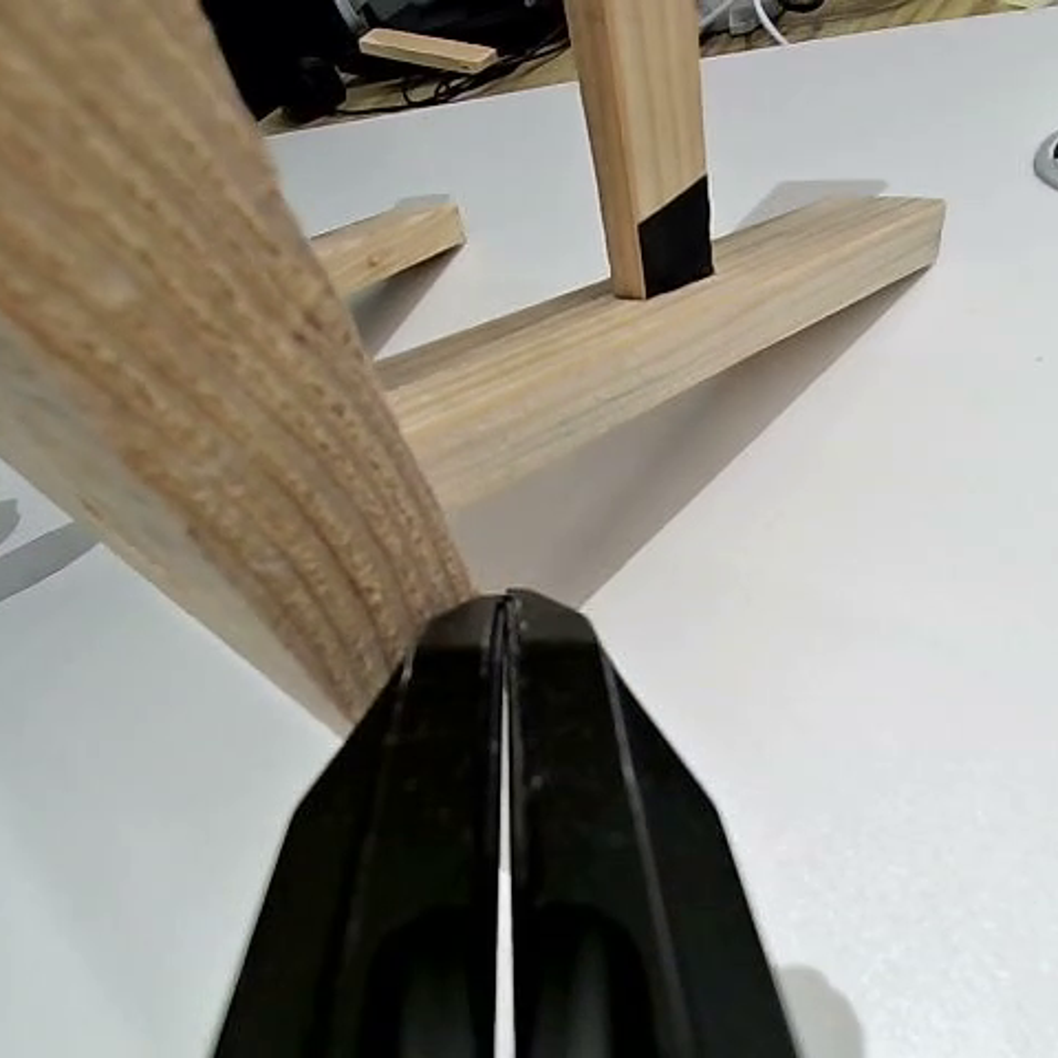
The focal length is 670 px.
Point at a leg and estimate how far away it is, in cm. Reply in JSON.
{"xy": [657, 351], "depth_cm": 15.6}
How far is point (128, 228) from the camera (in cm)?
6.2
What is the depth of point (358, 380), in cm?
8.3
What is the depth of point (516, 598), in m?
0.094
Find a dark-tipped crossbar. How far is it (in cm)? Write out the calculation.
Pixel: (640, 133)
Opposite edges: (592, 151), (704, 140)
Size in pixels = sqrt((704 - 592)^2 + (151 - 140)^2) = 113 px
Actual size ≈ 2.6 cm
Depth = focal length * actual size / size in pixels = 670 * 2.6 / 113 = 15.4 cm
